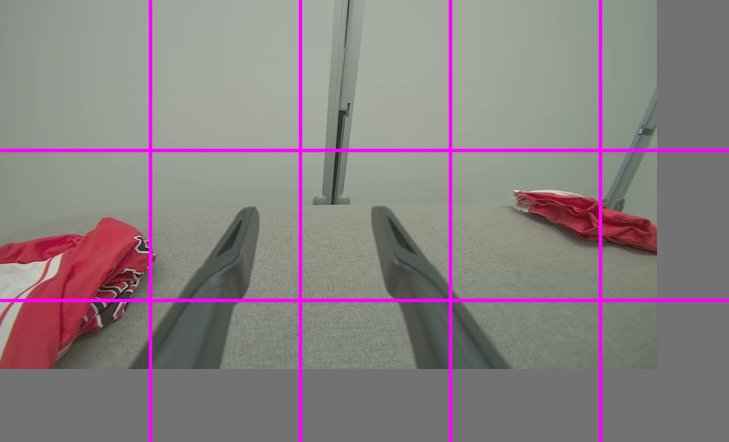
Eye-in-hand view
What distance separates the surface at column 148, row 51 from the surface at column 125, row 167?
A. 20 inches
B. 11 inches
B
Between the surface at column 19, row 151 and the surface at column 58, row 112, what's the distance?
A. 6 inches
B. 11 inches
A
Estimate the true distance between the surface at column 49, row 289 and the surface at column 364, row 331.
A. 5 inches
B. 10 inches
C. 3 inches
B
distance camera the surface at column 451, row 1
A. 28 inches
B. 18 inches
A
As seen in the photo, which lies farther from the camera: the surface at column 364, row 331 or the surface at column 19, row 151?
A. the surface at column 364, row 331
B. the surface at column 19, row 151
B
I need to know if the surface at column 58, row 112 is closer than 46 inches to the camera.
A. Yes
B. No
A
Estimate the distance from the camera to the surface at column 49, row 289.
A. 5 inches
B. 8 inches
B
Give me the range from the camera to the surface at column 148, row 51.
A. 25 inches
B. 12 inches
A
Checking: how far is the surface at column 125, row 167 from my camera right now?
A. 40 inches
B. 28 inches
B
